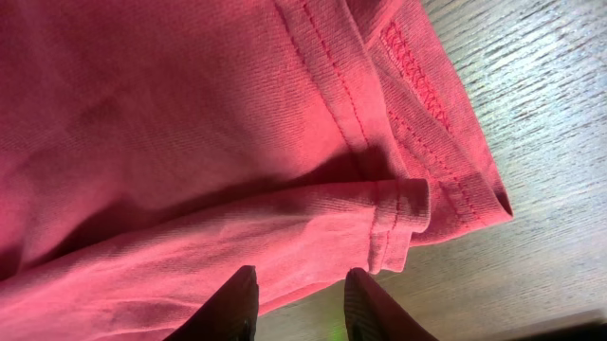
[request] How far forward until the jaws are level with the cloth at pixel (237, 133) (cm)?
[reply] In the gripper's forward direction, the gap from the tips to the cloth at pixel (237, 133) measures 2.5cm.
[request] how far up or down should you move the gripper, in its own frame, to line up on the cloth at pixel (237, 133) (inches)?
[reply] The TCP, moving up or down in the end effector's frame to center on the cloth at pixel (237, 133), needs to go 1.6in up.
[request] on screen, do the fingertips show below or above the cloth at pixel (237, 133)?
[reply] The fingertips appear below the cloth at pixel (237, 133) in the image.
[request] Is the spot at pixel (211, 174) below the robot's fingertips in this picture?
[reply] No.
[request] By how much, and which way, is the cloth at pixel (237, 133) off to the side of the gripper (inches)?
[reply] For the fingers to line up with the cloth at pixel (237, 133), the hand should shift 0.8in to the left.
